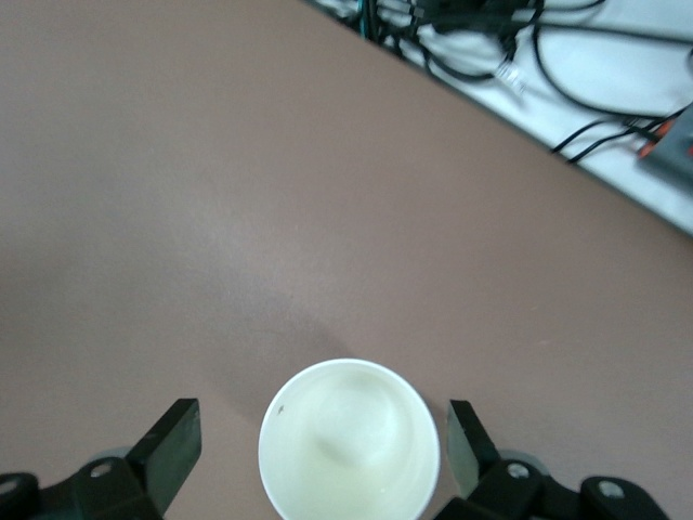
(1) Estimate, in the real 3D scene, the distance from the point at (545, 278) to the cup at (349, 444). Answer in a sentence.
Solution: The actual distance between the point at (545, 278) and the cup at (349, 444) is close to 0.165 m.
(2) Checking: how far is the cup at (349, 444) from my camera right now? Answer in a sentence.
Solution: Relative to the camera, the cup at (349, 444) sits at a depth of 0.256 m.
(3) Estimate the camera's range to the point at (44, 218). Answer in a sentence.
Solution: The distance from the camera to the point at (44, 218) is 0.299 m.
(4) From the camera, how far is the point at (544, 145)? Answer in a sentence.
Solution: Seen from the camera, the point at (544, 145) lies at a depth of 0.306 m.
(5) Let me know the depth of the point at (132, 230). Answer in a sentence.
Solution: Seen from the camera, the point at (132, 230) lies at a depth of 0.294 m.
